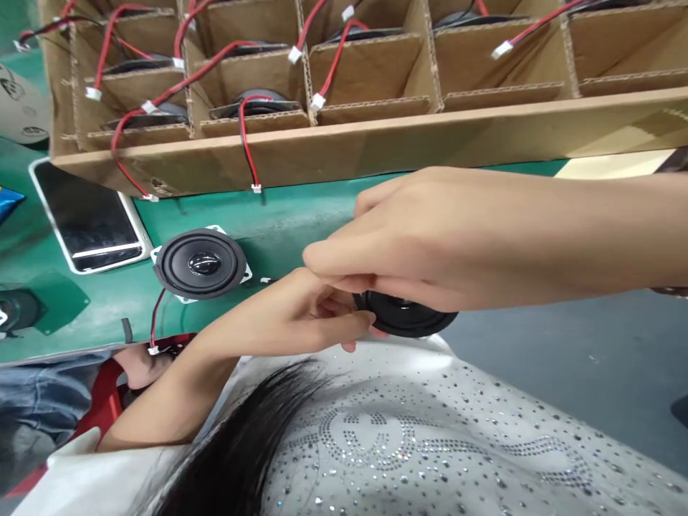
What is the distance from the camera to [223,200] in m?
0.190

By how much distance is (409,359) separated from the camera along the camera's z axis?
239mm

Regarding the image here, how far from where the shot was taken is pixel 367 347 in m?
0.239

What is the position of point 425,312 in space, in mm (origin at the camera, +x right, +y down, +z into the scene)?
(55, 51, 168)

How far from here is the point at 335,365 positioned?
22.9cm

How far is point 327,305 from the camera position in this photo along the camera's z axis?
17.4 cm

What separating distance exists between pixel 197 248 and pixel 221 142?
0.099m

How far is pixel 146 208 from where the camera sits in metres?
0.181

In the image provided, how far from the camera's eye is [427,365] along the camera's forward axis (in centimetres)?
23.3

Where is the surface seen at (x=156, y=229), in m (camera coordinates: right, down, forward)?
(-0.173, -0.035, 0.182)

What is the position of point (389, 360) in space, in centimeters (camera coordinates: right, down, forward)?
(4.4, 14.0, 23.8)

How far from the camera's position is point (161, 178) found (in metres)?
0.148

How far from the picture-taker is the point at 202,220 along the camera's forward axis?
0.614ft

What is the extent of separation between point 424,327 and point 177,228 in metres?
0.231
